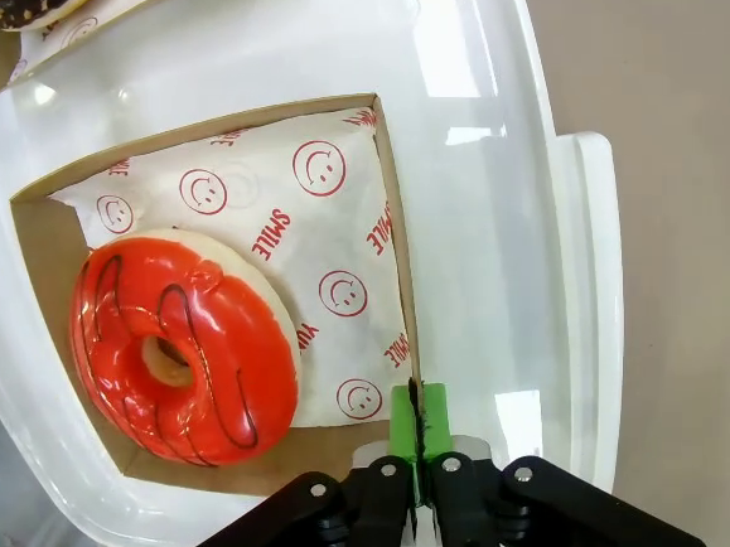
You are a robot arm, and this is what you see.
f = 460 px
Query: Taking depth into account, what's the distance between the red-glazed donut @ column 184, row 344 and the brown cardboard tray @ column 399, row 264? Measure in mm.
Result: 75 millimetres
Query: What's the range from the camera to the brown cardboard tray @ column 399, row 264? Measure in mm.
Result: 147 millimetres
Query: Tell me the distance from the viewpoint to the red-glazed donut @ column 184, row 344. Measure in mm.
Result: 141 millimetres
Query: Between the spot at pixel column 117, row 37 and the spot at pixel column 289, row 64, what's the distance? Measure in mm.
Result: 71 millimetres
Query: Please verify whether the lens is less than 370 millimetres from the spot at pixel column 182, row 541. Write 1 for yes and 0 for no.
Result: 1
Query: distance camera the spot at pixel column 117, row 37
Measure in mm.
Result: 136 millimetres
Query: How much distance separates the camera from the spot at pixel column 328, row 256? Measure in mm.
Result: 154 millimetres
Query: Estimate depth: the spot at pixel column 177, row 456. Measure in mm.
Result: 157 millimetres
